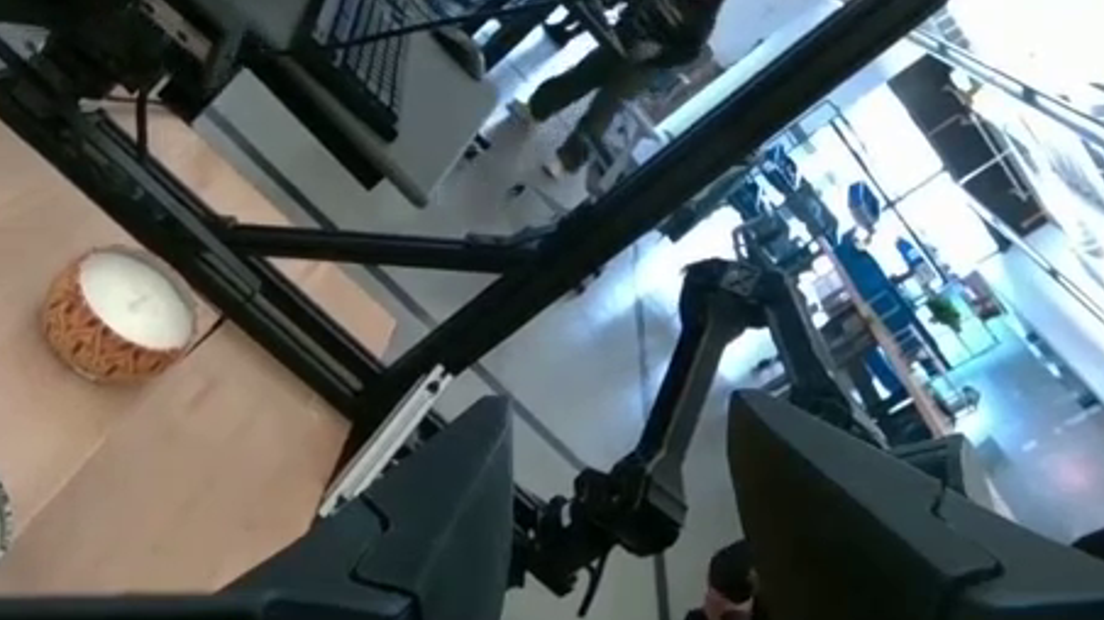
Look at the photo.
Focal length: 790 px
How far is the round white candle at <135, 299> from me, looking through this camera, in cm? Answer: 36.1 cm
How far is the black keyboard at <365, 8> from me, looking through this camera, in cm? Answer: 107.4 cm
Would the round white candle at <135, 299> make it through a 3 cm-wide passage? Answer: no
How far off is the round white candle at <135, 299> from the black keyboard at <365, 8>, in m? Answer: 0.810 m
